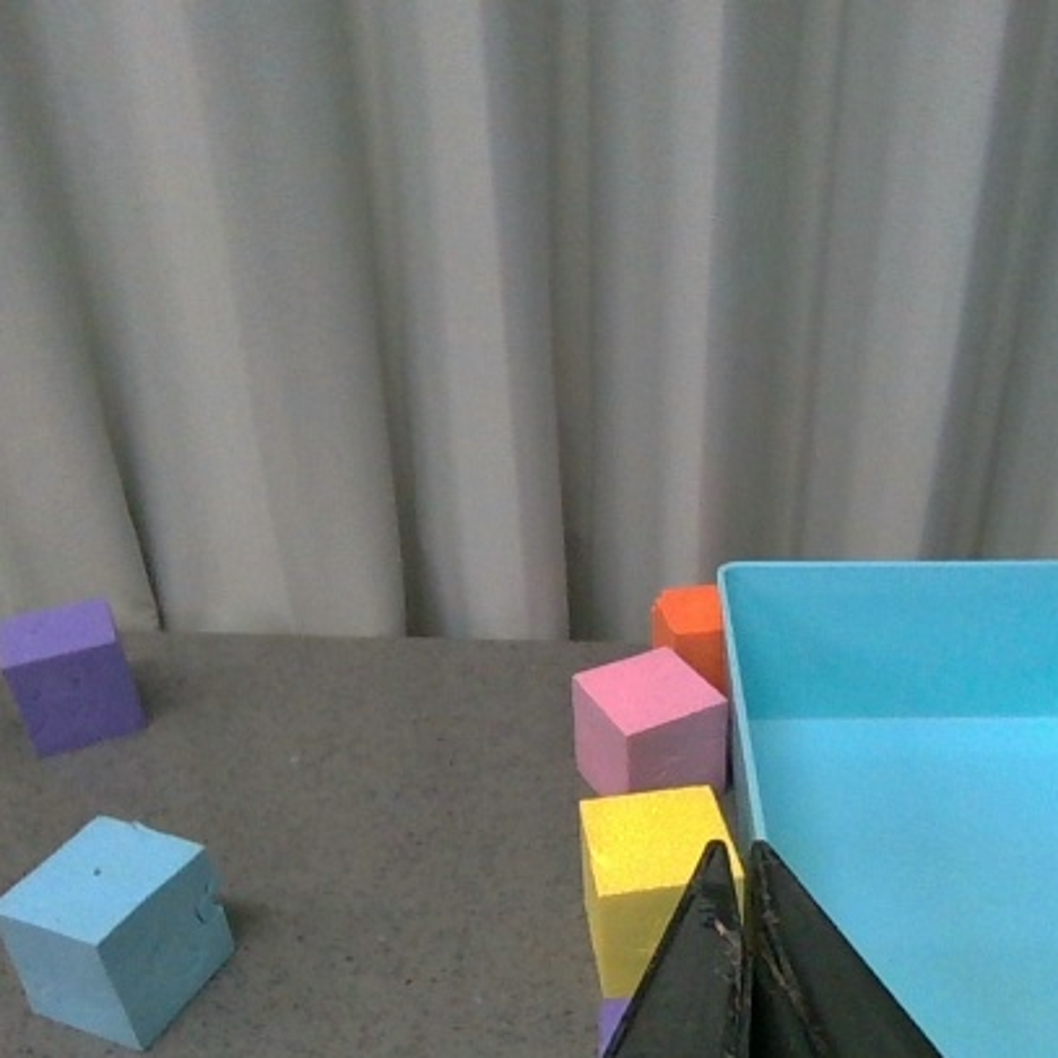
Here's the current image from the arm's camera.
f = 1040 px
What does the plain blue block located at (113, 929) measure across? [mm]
95 millimetres.
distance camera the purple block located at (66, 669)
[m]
0.578 metres.
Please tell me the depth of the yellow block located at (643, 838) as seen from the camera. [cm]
43.5 centimetres.
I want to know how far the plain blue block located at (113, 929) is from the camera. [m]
0.396 metres.
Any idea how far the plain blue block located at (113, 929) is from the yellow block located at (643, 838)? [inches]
8.3 inches.
